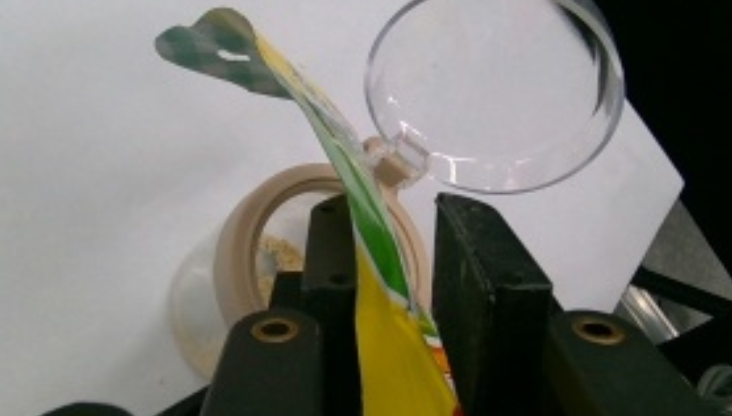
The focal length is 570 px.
Tell me which of the open jar at pixel (246, 264) and the spot at pixel (48, 132) is more distant from the lens.
The spot at pixel (48, 132)
Measure how far the open jar at pixel (246, 264) and the spot at pixel (419, 98) are from each other. A rough figure will do.
8 cm
Find how much deeper the spot at pixel (691, 280) is than the spot at pixel (419, 98) in this image. A rough figure will do.
130 cm
I want to know how far the spot at pixel (496, 333) is from the camera. A rough figure will do.
8 cm
